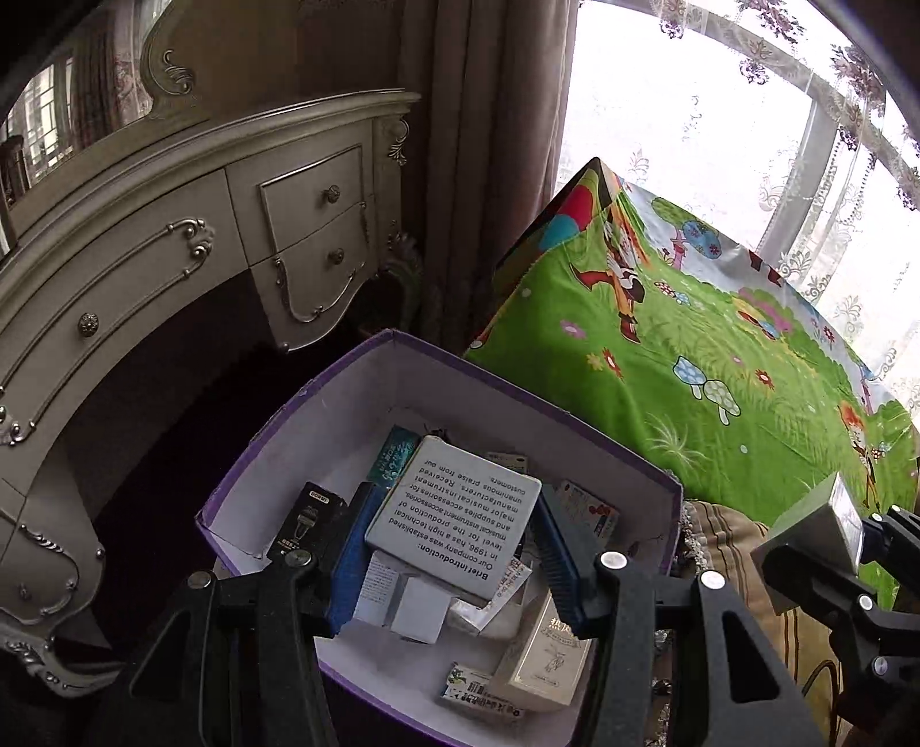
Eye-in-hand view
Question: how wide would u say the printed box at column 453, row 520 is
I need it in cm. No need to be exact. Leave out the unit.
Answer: 4

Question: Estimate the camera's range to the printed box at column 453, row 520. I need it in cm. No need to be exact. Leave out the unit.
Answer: 10

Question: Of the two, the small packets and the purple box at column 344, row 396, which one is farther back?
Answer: purple box

